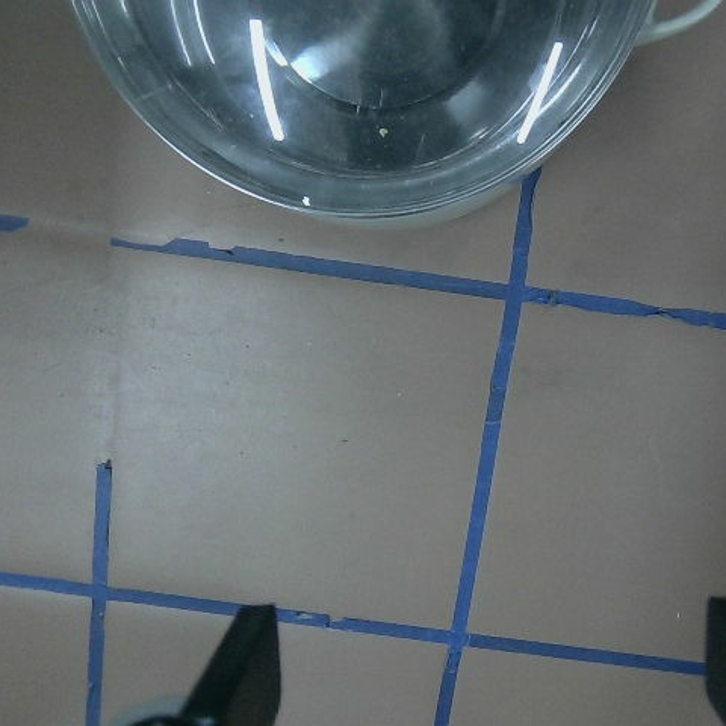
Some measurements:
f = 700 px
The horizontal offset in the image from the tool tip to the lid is 5 centimetres left.
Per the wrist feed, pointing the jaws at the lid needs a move up.
